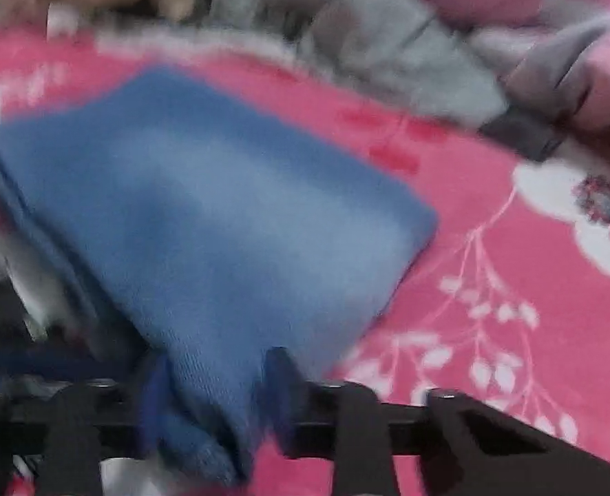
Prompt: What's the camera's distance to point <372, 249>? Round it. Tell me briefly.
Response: From where the picture was taken, point <372, 249> is about 11 inches away.

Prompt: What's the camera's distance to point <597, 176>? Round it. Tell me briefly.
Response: From where the picture was taken, point <597, 176> is about 19 inches away.

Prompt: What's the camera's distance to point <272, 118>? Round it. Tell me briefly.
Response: From where the picture was taken, point <272, 118> is about 13 inches away.

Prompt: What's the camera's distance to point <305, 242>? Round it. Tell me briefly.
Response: From where the picture was taken, point <305, 242> is about 10 inches away.

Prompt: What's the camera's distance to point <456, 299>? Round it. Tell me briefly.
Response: From where the picture was taken, point <456, 299> is about 12 inches away.

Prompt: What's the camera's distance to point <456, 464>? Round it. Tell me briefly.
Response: From where the picture was taken, point <456, 464> is about 3 inches away.

